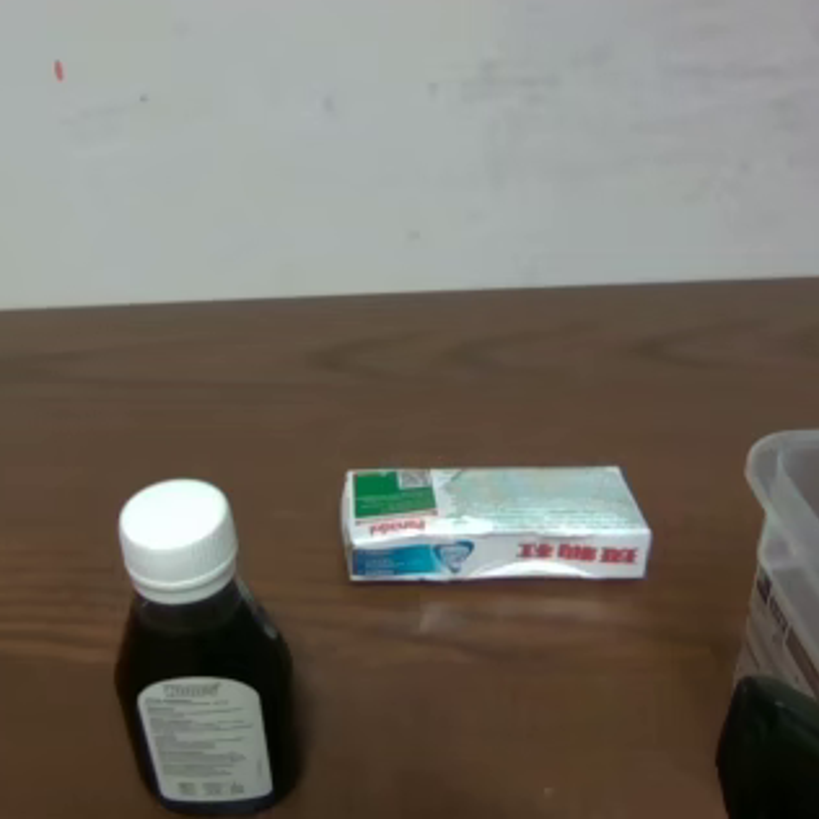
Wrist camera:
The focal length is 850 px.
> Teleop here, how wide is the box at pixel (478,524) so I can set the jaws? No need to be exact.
5 cm
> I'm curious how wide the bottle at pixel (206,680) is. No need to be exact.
5 cm
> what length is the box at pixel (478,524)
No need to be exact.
12 cm
